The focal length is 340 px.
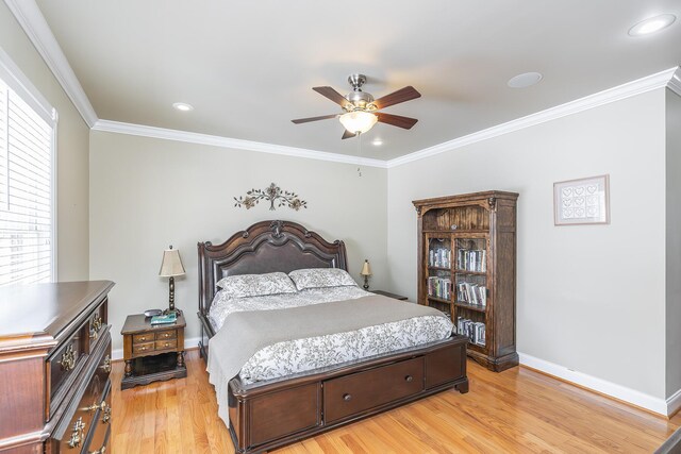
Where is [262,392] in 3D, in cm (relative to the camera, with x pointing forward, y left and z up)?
(211, 49, -104)

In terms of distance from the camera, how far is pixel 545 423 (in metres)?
2.52

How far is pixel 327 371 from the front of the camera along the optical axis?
92.5 inches

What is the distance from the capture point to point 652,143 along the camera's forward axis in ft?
8.74

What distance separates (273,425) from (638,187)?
3.33 metres

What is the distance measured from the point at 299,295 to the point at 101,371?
7.82 feet

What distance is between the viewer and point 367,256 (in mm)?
5402

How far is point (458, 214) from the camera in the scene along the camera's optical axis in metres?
4.33

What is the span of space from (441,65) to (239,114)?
6.58 ft

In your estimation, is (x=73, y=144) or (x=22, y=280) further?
(x=73, y=144)

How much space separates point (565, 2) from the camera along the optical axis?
1.80m

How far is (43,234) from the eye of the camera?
7.43 feet

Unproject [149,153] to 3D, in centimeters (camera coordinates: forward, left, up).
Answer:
(389, 221, 85)

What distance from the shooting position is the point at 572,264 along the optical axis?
126 inches

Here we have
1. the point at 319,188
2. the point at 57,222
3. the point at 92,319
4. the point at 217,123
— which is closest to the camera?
the point at 92,319

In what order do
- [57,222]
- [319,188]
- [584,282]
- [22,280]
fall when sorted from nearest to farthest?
[22,280] < [57,222] < [584,282] < [319,188]

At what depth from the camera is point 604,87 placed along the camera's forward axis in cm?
281

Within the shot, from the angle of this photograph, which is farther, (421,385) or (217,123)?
(217,123)

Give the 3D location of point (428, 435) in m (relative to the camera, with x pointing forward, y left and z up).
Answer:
(2.39, -0.62, -1.48)

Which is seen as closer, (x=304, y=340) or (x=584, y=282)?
(x=304, y=340)

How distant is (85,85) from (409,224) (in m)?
4.11

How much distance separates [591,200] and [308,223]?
328 cm

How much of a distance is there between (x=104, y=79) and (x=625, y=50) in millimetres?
3803
